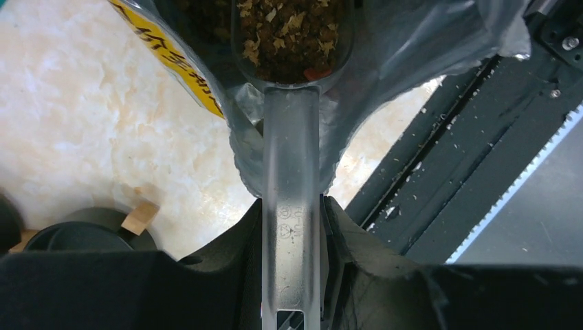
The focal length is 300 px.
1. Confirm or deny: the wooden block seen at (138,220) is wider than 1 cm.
Yes
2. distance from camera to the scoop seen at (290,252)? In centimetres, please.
11.7
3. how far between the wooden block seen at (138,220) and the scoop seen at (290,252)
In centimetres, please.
25.4
